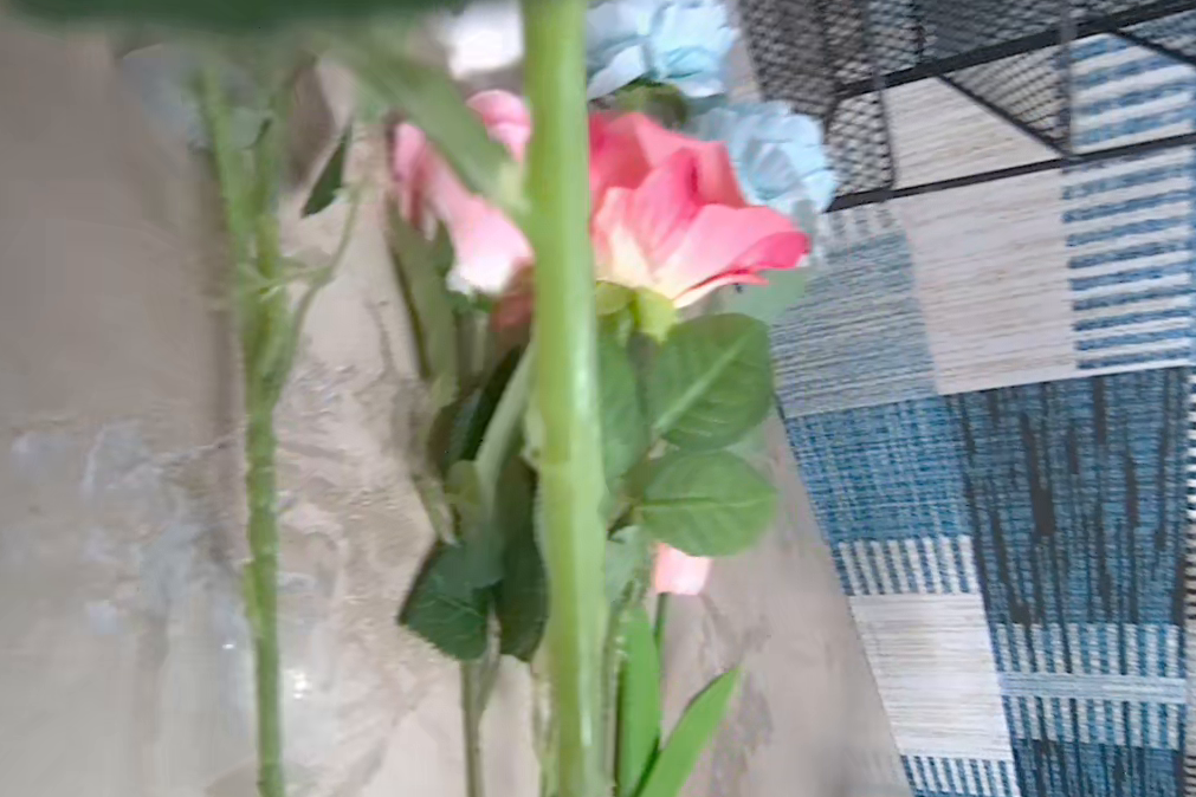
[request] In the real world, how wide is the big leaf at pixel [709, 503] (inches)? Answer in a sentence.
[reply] The breadth of the big leaf at pixel [709, 503] is about 1.6 in.
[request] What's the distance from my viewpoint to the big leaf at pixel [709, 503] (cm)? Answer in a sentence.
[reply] The z-distance from the camera to the big leaf at pixel [709, 503] is 25.5 cm.
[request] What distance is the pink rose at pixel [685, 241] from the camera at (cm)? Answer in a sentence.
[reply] The pink rose at pixel [685, 241] has a depth from the camera of 24.3 cm.
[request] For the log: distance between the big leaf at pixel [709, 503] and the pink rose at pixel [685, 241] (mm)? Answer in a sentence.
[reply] A straight line from the big leaf at pixel [709, 503] to the pink rose at pixel [685, 241] would be 78 mm long.
